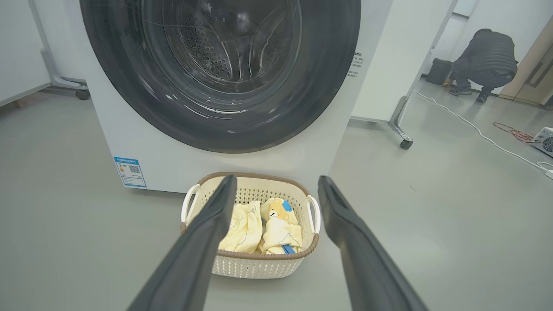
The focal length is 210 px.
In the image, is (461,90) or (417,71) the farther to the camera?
(461,90)

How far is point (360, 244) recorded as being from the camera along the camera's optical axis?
6.6cm

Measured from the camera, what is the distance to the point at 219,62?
1.548 feet

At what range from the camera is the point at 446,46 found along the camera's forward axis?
2.623 metres

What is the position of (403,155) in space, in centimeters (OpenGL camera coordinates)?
(66.2, -2.3, -109.1)

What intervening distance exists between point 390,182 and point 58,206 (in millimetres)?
1136

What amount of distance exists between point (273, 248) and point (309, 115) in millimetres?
304

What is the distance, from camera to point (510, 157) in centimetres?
125.3

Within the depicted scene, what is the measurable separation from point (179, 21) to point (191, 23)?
0.075 ft

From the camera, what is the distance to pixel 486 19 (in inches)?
89.15

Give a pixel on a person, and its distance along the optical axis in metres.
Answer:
(486, 56), 2.366 metres

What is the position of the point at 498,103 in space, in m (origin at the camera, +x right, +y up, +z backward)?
(2.720, 0.594, -2.451)

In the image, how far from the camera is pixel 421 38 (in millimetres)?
1009

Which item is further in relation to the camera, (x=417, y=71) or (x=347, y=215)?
(x=417, y=71)

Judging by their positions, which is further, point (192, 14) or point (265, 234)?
point (265, 234)

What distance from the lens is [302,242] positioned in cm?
51.9

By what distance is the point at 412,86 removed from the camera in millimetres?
1155

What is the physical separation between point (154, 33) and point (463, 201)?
119.0cm
